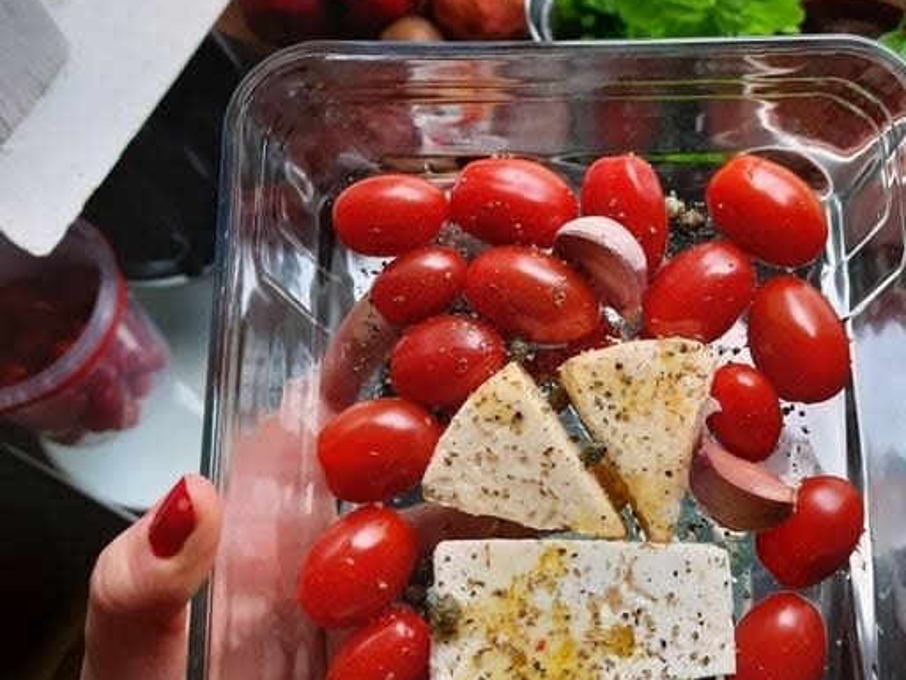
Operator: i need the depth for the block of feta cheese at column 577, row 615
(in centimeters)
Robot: 45.1cm
